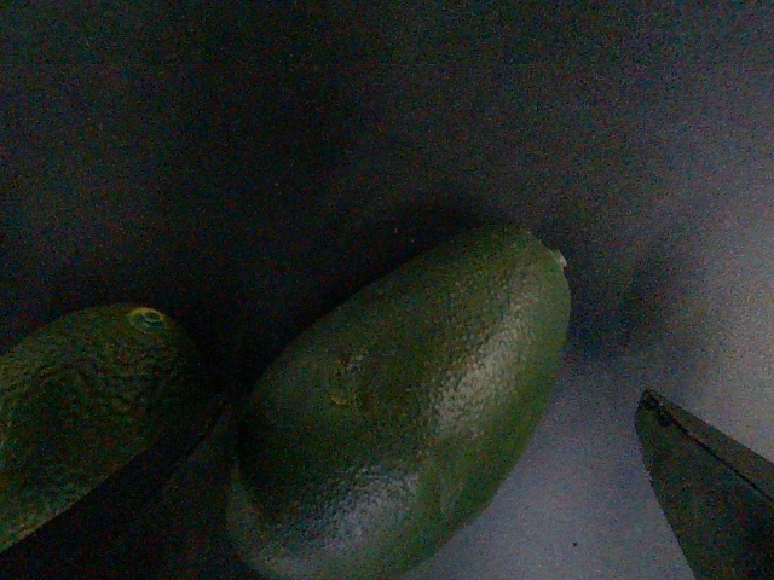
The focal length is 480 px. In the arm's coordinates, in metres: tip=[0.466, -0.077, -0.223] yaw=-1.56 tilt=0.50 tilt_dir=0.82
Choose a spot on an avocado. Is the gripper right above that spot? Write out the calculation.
Avocado: pixel (400, 423)
Going straight down, the gripper lands at: (425, 403)
Error right in the image: about 0.000 m
Error up in the image: about 0.003 m
Image right, in the arm's axes = (cos(yaw), sin(yaw)) = (cos(-1.56), sin(-1.56)) = (0.011, -1.000)
Image up, in the arm's axes = (-sin(yaw), cos(yaw)) = (1.000, 0.011)
Move = error right * image right + error up * image up = 0.000 * (0.011, -1.000) + 0.003 * (1.000, 0.011) = (0.003, 0.000) m
Goal = tip + move = (0.466, -0.077) + (0.003, 0.000) = (0.469, -0.077) m
Distance to move = sqrt(0.003^2 + 0.000^2) = 0.003 m
Lined up (within 0.02 m)? 0.003 < 0.02, so yes
